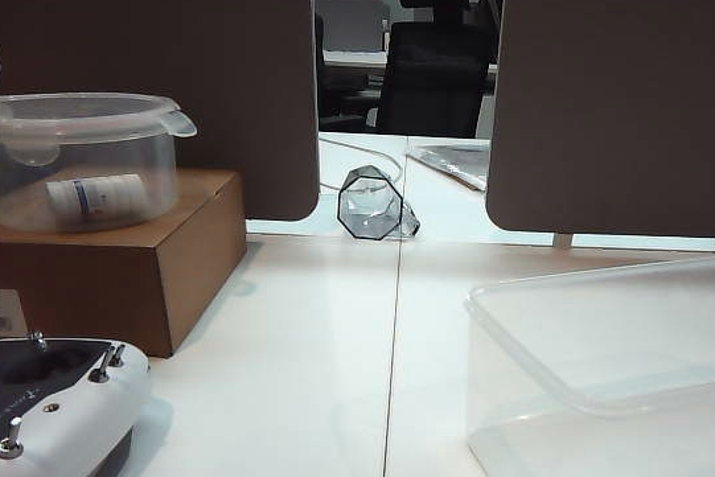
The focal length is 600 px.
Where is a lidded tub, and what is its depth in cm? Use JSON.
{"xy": [86, 156], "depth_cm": 44.7}
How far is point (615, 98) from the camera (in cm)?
65.3
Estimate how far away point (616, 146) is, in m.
0.677
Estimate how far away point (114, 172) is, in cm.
45.3
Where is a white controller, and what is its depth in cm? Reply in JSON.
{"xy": [53, 436], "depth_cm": 29.1}
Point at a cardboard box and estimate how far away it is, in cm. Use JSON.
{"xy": [119, 270], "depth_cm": 46.4}
